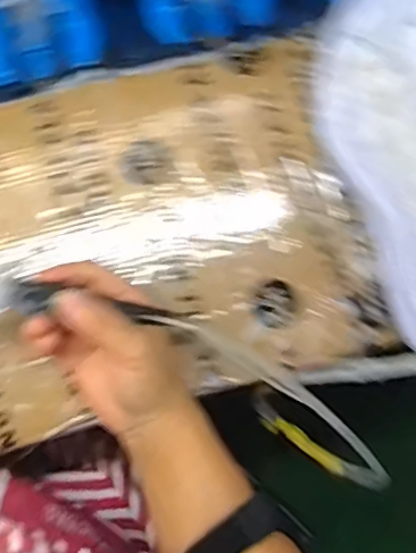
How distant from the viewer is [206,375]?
437 mm

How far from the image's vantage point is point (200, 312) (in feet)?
1.444

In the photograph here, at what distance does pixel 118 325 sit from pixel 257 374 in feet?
0.379

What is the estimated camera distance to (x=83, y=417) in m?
0.426

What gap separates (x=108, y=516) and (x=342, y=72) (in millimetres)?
396

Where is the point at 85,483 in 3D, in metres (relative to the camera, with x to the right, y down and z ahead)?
(-0.106, 0.178, 0.561)

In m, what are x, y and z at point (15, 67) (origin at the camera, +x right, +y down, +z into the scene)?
(-0.152, -0.165, 0.485)

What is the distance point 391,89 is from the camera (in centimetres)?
44.0

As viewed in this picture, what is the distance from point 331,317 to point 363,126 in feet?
0.443

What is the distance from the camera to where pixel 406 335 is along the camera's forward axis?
432 mm

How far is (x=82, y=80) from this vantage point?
17.89 inches

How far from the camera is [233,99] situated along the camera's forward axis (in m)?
0.450

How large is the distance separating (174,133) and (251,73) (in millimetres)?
73

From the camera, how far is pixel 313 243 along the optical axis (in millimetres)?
450

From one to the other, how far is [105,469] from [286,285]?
25.0 cm

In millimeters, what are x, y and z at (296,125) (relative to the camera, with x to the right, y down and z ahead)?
(64, -110, 457)

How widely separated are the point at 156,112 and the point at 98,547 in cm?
30.3

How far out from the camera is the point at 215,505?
0.378 m
